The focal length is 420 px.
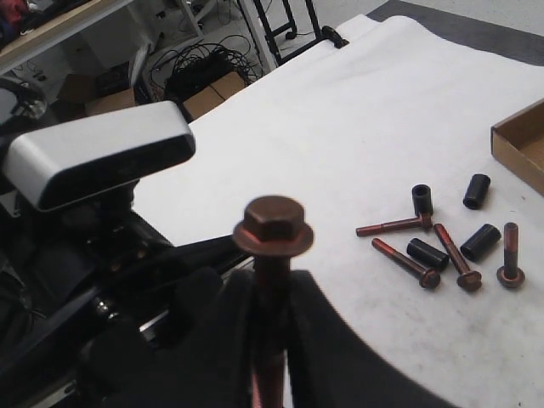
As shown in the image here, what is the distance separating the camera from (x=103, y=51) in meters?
3.007

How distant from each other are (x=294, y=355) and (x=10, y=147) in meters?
0.129

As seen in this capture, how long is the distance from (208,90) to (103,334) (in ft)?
6.182

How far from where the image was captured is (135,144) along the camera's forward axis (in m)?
0.169

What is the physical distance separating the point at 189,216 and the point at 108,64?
114.30 inches

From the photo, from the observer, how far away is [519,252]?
0.368 metres

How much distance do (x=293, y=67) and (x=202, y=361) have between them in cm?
68.7

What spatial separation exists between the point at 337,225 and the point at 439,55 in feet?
1.051

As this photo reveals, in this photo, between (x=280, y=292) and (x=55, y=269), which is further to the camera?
(x=55, y=269)

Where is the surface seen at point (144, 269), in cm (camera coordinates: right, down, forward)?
(-5.8, 3.8, 18.6)

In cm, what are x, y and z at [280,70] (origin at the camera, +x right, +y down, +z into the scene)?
(1.2, -20.2, 72.8)

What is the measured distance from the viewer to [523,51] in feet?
1.808

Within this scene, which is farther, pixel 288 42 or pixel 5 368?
pixel 288 42

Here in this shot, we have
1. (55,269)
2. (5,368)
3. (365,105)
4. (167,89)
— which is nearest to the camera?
(5,368)

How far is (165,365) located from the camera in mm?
71

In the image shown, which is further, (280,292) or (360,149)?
(360,149)

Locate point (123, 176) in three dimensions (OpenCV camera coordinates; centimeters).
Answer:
(-6.4, -0.4, 17.7)

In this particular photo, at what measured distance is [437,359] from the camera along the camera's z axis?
1.087 feet

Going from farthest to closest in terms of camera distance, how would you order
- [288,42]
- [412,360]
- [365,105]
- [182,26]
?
[182,26] > [288,42] > [365,105] > [412,360]

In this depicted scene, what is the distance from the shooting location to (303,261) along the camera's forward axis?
1.435ft

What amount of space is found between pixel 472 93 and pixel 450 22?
194 mm

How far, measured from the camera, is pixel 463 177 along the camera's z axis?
0.442 metres

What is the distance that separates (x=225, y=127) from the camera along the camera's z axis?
66.3 centimetres
